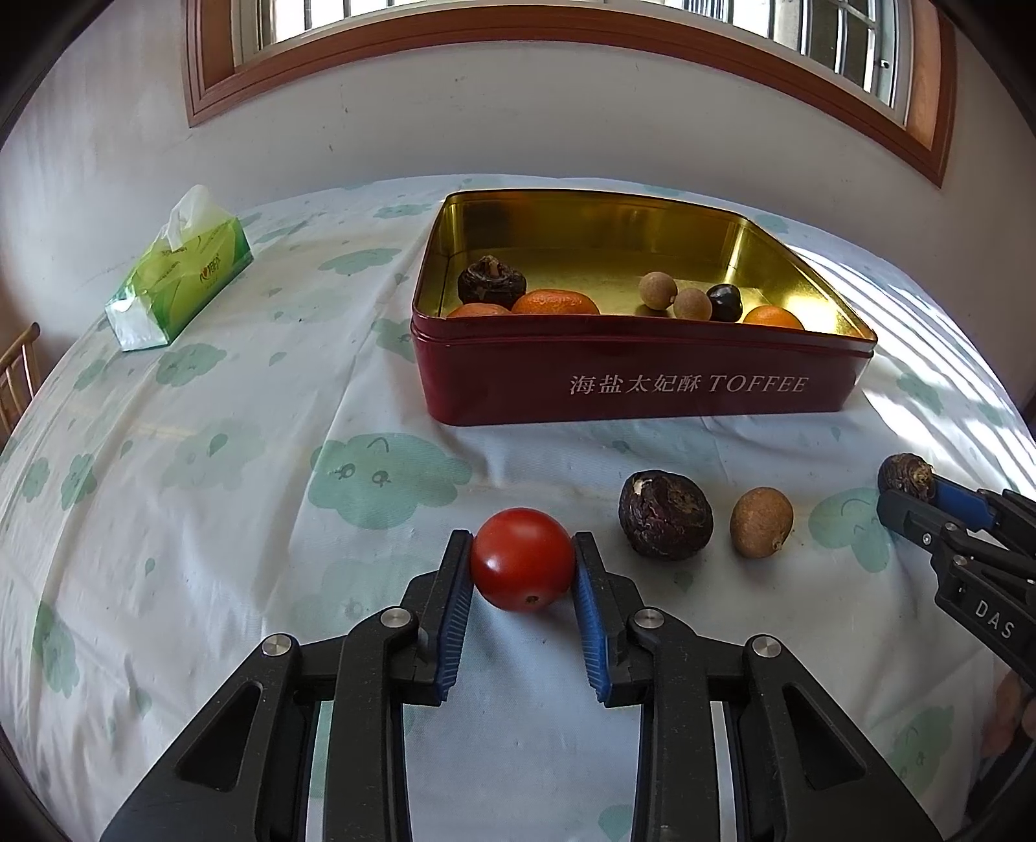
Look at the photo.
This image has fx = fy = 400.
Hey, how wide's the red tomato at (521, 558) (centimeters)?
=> Approx. 2.8 cm.
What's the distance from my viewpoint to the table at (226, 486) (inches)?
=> Approx. 5.5 in.
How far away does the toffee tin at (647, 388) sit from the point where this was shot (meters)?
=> Approx. 0.156 m.
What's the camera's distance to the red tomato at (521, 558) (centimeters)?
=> Approx. 9.9 cm.
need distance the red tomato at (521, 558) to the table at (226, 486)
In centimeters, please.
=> Approx. 13.7 cm.
